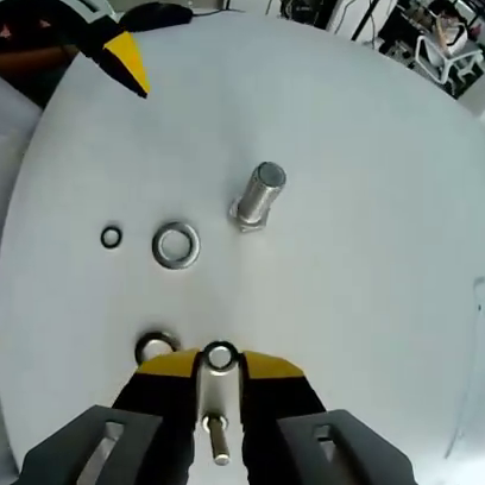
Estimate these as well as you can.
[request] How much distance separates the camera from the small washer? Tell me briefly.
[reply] Depth: 0.184 m.
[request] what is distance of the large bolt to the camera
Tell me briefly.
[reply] Roughly 0.147 m from the viewpoint.
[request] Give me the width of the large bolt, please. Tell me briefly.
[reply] 0.018 m
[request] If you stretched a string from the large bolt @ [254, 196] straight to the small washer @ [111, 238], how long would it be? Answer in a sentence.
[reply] It's about 0.112 m.
